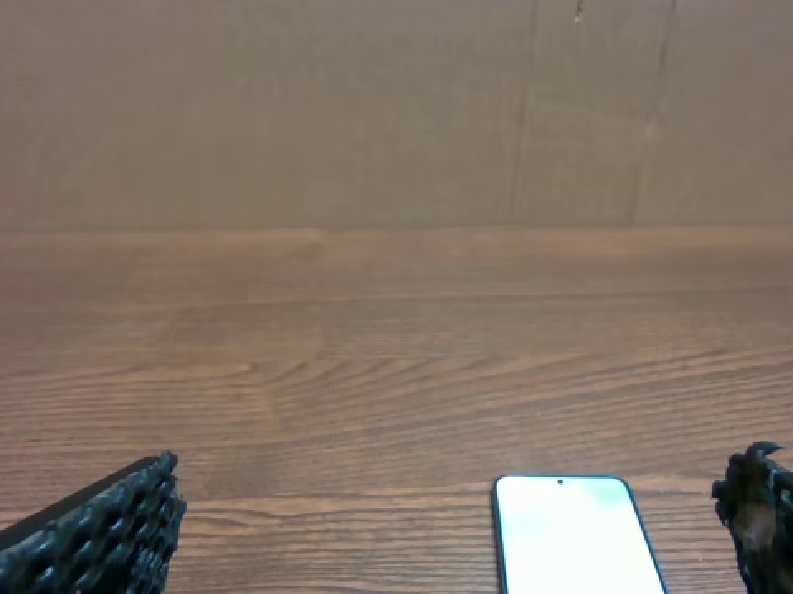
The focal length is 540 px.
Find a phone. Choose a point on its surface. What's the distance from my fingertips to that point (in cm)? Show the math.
Where the fingertips would meet: pixel (430, 487), depth ≈ 9.5 cm
Phone: pixel (572, 537), depth ≈ 27.1 cm
Forward = object depth - fingertip depth = 27.1 - 9.5 = 17.6 cm
Right of the fingertips ≈ 7.0 cm
Down from the fingertips ≈ 8.8 cm
Total distance = √(forward² + right² + down²) = √(17.6² + 7.0² + 8.8²) = 20.9 cm
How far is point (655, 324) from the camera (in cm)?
45.2
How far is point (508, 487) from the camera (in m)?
0.296
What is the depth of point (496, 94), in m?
0.564
